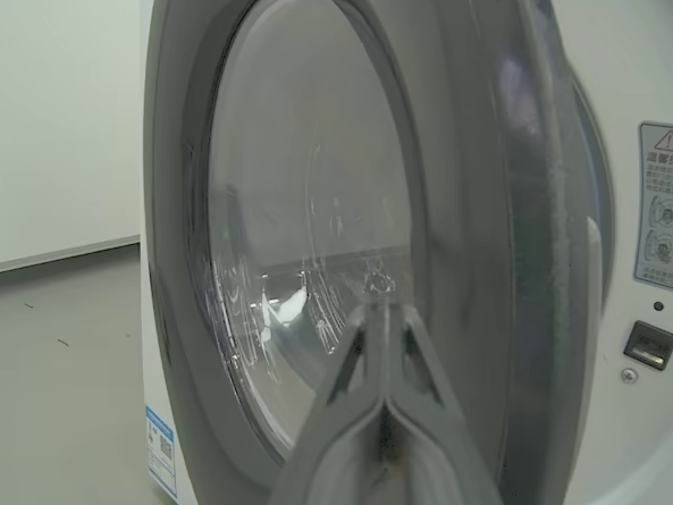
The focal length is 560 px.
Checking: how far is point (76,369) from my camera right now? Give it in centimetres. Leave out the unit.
96.6
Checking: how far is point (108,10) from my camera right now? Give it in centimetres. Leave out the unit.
108.7
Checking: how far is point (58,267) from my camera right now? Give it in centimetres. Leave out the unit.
134.4
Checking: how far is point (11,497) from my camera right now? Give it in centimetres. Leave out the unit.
69.0
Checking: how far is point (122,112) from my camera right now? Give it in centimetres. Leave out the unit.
115.7
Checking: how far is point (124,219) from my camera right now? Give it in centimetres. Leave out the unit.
122.6
